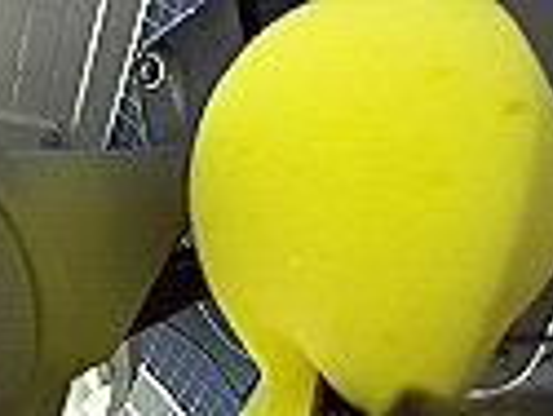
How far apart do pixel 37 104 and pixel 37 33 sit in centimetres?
16.0

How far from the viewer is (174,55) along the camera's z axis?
58.4 centimetres

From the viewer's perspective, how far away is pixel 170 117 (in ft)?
1.953

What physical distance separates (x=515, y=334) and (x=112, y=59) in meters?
0.974

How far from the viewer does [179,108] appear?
0.584m

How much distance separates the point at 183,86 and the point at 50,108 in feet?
1.717

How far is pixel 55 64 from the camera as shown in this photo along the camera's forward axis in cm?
86.5

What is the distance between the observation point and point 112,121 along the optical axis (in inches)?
41.51

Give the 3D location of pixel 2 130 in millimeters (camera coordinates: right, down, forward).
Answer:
(-584, -165, 842)

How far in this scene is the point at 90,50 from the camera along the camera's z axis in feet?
2.950

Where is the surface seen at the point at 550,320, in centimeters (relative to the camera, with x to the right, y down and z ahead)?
(25.9, 10.6, 35.1)

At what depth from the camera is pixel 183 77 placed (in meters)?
0.575

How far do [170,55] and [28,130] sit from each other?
19.86 inches

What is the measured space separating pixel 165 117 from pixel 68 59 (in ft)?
1.469

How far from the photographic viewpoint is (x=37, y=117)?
913 millimetres

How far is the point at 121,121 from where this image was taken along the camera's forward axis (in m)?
1.044

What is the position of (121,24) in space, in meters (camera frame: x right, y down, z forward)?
(-0.355, -0.423, 0.902)

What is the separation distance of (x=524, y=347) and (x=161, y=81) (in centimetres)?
57.9
